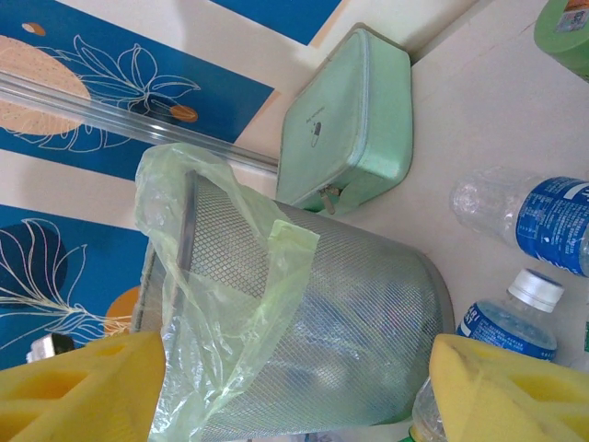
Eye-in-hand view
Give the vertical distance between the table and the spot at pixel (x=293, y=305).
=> Roughly 19.7 cm
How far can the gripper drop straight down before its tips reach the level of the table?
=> Roughly 27.0 cm
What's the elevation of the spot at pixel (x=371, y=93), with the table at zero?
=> Roughly 7.7 cm
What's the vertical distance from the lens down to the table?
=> Roughly 31.7 cm
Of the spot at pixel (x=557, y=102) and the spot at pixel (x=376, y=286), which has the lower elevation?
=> The spot at pixel (x=557, y=102)
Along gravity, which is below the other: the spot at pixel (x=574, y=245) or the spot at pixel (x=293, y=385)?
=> The spot at pixel (x=574, y=245)
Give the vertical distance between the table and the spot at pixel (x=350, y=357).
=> Roughly 12.5 cm
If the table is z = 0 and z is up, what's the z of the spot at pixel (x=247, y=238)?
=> Roughly 23.6 cm
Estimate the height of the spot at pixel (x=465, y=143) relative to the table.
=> Roughly 0.0 cm
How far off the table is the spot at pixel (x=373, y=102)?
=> Roughly 7.3 cm
